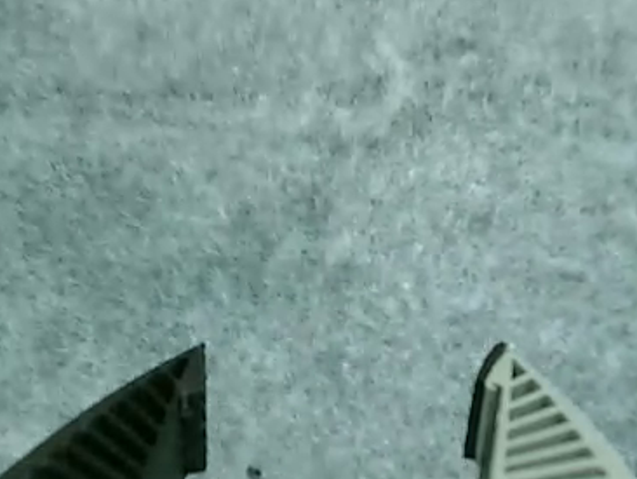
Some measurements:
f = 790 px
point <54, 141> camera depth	18.1 centimetres
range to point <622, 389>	17.1 centimetres
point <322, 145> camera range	17.7 centimetres
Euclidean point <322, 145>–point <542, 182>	4.7 centimetres
